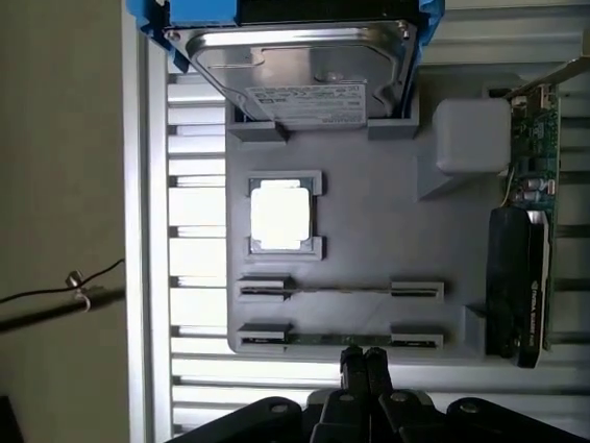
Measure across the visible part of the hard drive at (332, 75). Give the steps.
Real size ≈ 9.8 cm
Endpoints: (208, 80), (409, 72)
Apparent size = √((409 - 208)² + (80 - 72)²) = 201 px
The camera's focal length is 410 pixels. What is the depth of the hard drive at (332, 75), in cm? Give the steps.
Distance = focal length × real size / apparent size = 410 × 9.8 / 201 = 20.0 cm
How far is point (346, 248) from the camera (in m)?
0.302
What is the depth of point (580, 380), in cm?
29.9
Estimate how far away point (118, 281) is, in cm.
58.7
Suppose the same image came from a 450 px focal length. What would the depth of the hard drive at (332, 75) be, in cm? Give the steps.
Distance = focal length × real size / apparent size = 450 × 9.8 / 201 = 21.9 cm
